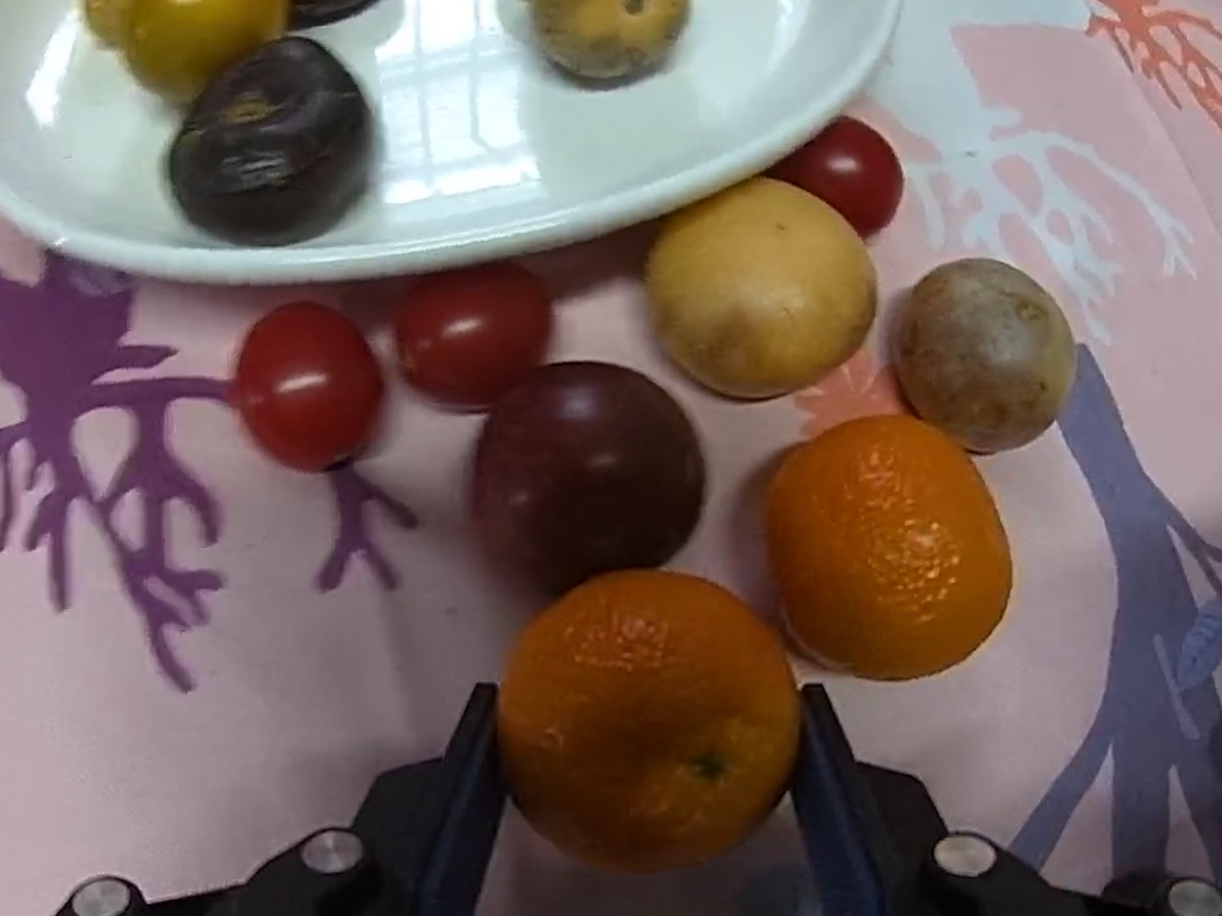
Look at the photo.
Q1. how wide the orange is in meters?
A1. 0.04

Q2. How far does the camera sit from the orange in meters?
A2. 0.10

